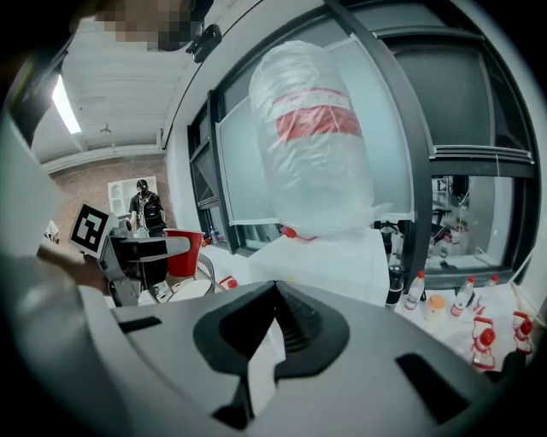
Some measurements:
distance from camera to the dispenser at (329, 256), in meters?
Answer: Close to 0.23 m.
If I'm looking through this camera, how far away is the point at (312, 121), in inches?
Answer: Roughly 7 in.
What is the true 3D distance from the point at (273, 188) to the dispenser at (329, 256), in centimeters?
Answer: 18 cm
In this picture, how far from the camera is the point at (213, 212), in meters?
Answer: Somewhere near 1.96 m.
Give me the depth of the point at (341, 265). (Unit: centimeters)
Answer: Close to 20 cm.
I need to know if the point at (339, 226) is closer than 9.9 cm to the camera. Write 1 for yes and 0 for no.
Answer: 0
